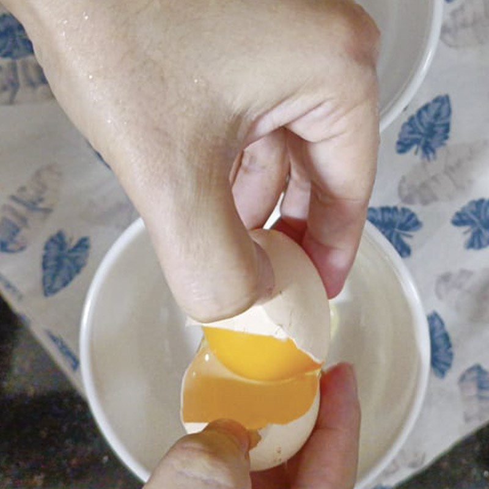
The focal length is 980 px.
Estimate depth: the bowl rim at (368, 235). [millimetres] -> around 378 millimetres
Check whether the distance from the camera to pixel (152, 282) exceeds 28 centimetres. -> yes
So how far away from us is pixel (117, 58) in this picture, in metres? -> around 0.261 metres
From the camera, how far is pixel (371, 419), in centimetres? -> around 38.6 centimetres
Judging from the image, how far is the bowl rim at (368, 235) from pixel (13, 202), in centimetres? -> around 16.0 centimetres
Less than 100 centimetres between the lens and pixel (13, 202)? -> yes
